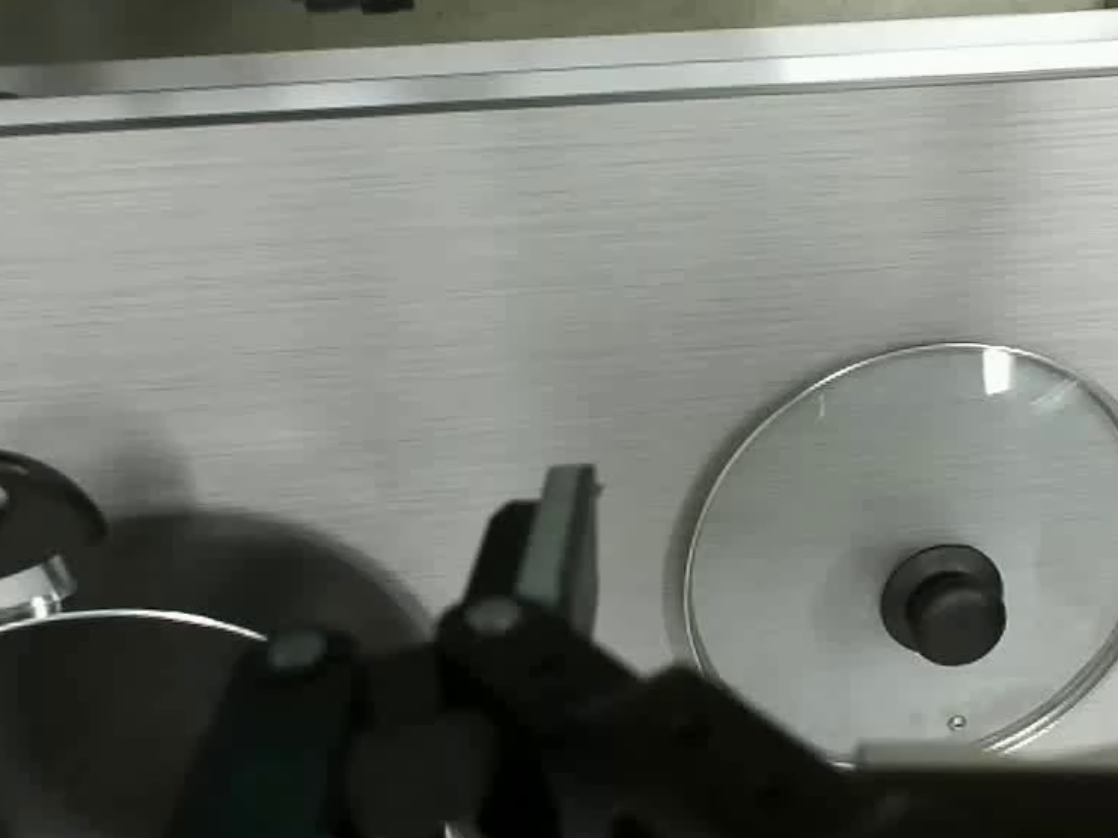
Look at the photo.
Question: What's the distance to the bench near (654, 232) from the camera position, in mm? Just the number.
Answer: 481

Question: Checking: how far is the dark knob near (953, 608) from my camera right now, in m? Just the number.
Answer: 0.504

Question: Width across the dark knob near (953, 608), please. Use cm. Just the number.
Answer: 5.7

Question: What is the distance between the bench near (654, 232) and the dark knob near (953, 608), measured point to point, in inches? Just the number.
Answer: 8.7

